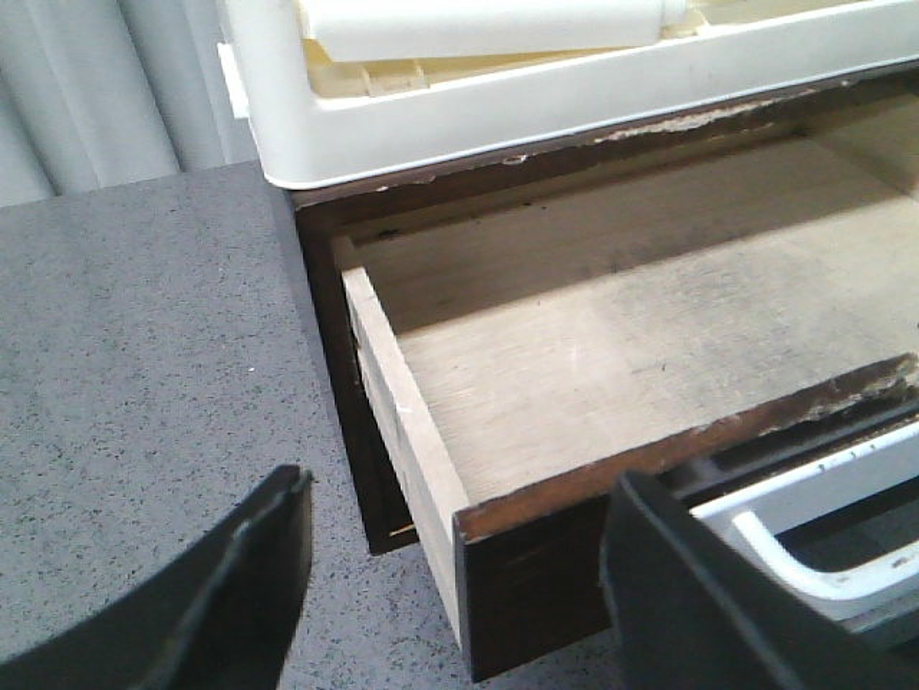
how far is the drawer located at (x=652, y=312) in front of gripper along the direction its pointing Approximately 202 millimetres
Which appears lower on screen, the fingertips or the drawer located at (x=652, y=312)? The fingertips
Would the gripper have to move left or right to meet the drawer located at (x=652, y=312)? Right
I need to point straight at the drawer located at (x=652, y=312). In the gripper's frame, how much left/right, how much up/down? Right: 90 millimetres / down: 39 millimetres
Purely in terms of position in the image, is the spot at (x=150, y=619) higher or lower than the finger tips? Lower
